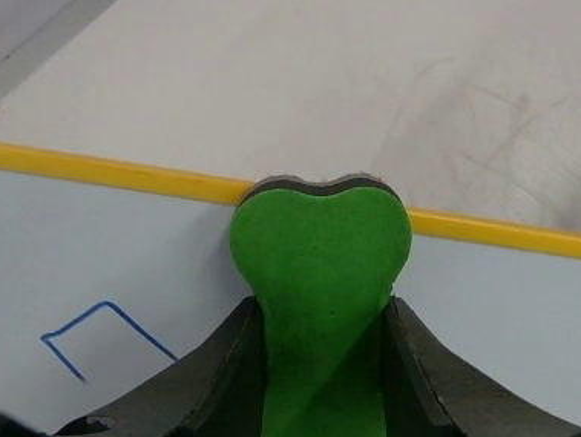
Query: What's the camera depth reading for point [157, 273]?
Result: About 156mm
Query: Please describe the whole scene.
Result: A dark two-fingered gripper has a green, bone-shaped block between its fingers, and the block's far end rests over the yellow edge of a white board. An angular blue line is drawn on the board to the left. Beyond the edge is a pale surface with faint scuffs.
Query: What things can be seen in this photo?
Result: A green bone-shaped object with a dark layer under it, dark gripper fingers, a white board with a yellow edge and a blue line, and a pale scuffed surface.
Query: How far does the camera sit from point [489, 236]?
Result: About 151mm
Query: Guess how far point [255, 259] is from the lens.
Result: About 132mm
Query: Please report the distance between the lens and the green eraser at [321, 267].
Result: About 132mm
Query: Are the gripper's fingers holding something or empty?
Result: They are closed around the sides of an object and appear to be holding it.
